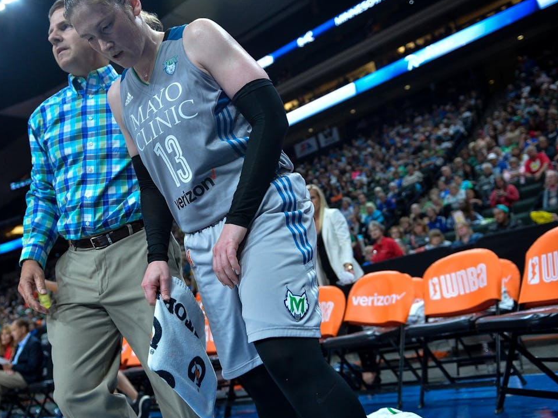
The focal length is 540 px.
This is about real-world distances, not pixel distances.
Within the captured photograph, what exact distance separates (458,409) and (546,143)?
7927 millimetres

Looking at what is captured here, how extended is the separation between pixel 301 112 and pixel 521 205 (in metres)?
7.86

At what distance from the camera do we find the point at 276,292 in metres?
1.21

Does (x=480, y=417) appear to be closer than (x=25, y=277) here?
No

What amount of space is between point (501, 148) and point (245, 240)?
36.5ft

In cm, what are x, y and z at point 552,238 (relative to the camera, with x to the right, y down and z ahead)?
(148, 16, 307)

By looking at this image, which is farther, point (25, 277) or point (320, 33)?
point (320, 33)

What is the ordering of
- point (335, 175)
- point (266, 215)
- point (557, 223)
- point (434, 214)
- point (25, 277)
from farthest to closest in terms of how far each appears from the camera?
point (335, 175)
point (434, 214)
point (557, 223)
point (25, 277)
point (266, 215)

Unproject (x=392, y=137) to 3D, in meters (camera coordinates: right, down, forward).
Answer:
(3.16, -2.01, 15.57)

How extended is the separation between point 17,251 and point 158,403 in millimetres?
22895

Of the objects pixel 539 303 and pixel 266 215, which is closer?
pixel 266 215

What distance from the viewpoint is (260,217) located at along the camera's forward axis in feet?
4.27

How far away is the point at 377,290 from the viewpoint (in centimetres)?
374

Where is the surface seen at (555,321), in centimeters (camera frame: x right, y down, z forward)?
(126, 52, 256)

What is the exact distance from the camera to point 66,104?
75.3 inches

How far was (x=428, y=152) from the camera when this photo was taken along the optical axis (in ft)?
44.3

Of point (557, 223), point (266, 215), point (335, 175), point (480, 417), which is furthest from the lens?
point (335, 175)

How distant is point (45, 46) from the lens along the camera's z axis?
14.9m

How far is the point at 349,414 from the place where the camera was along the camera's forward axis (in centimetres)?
113

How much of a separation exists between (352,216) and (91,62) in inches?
402

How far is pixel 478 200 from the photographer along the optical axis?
9.72 metres

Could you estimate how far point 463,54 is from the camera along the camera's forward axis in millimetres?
15692

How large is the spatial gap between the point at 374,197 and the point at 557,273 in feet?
34.4
